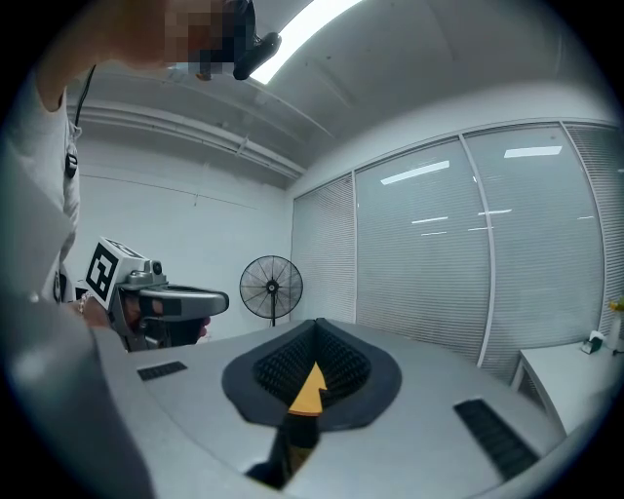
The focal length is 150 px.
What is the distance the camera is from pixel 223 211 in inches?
70.37

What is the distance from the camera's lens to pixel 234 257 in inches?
72.86

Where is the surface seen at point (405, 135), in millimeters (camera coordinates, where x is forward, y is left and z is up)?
(1081, -885, 1094)

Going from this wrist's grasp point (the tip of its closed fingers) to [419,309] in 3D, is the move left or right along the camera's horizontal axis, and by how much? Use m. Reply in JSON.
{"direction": "right", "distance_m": 0.824}

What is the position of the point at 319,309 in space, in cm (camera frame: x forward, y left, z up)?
(171.7, -7.5, -72.8)

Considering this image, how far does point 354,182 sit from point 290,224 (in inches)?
47.02

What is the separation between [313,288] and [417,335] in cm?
123.0

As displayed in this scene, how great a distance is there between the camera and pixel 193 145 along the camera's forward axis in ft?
4.849

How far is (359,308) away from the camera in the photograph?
1.331 metres

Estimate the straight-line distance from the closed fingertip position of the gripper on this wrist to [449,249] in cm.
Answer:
122.4

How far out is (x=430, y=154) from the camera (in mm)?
925

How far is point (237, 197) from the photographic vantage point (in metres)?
1.917

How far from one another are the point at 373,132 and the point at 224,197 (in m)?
2.042

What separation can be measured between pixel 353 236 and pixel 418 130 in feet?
4.065

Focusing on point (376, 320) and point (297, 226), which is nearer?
point (376, 320)

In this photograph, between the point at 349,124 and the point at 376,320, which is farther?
the point at 349,124

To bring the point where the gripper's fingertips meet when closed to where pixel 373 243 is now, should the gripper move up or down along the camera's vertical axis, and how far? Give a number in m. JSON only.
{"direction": "up", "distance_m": 0.110}

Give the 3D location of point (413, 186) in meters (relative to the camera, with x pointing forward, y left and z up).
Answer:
(1.046, -0.843, 0.526)

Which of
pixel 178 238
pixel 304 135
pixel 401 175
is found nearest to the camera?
pixel 401 175

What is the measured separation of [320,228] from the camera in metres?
1.823

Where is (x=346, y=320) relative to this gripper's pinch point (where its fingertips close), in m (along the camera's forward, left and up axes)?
(1.318, -0.353, -0.679)

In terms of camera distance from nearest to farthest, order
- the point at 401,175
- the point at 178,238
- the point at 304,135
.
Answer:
the point at 401,175, the point at 178,238, the point at 304,135

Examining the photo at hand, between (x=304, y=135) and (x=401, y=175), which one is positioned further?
(x=304, y=135)

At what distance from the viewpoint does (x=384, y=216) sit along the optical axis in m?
1.235

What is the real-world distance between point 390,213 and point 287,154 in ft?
7.103

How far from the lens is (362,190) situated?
142.0 centimetres

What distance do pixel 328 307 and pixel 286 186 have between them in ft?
6.775
